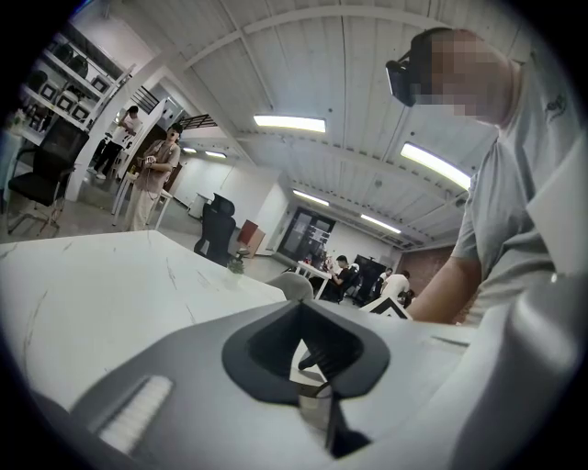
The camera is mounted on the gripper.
Range to the point at 271,186? Answer in cm. No need to be exact. Number only.
387
How far is the point at 226,183 from where the picture was taken? Answer in cm. No need to be exact. Number only.
417
Checking: how far is the point at 271,186 from the point at 272,148? Answer in cm. No need to be exact. Number only.
108
What distance is there between the point at 226,183 and the point at 377,272? Answer in cm. No need to be exact. Number only.
597
I'm trying to tell which is farther from the camera, the point at 308,173 or the point at 272,148.
point at 308,173
Please tell me the depth of the point at 359,282 as seen from the camera. Answer in cm. No need to be exact. Number only.
263
Less than 70 centimetres from the camera: is that where the point at 231,282 is? Yes or no?
yes
What's the camera's distance to the point at 377,272? Answer in cm. No need to be exact. Number only.
442
